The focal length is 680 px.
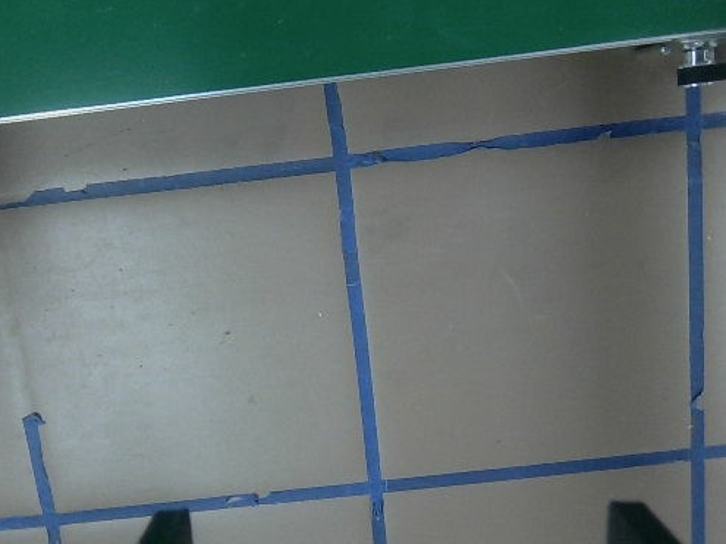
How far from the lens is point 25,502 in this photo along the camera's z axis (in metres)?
0.508

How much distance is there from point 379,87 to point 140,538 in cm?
38.1

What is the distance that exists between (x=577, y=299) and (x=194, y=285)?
27.4cm

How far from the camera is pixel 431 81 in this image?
1.510ft

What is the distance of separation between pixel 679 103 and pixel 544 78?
94 millimetres

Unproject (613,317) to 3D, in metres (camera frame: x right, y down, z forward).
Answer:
(0.180, 0.033, 0.492)

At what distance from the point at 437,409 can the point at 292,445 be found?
0.111 m

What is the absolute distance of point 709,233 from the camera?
48.3cm

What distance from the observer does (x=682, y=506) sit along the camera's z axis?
520 mm

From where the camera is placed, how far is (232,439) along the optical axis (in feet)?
1.649

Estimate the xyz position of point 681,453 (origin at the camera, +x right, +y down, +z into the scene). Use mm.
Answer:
(238, 136, 512)

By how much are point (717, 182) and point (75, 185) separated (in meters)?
0.446

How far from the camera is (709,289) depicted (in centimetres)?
49.0

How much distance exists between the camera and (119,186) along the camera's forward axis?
18.43 inches

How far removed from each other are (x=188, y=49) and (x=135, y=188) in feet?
0.418

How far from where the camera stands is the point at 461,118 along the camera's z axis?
465 mm

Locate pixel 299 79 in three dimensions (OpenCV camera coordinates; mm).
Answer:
(-36, -109, 382)

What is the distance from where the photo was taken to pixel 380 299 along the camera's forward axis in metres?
0.486
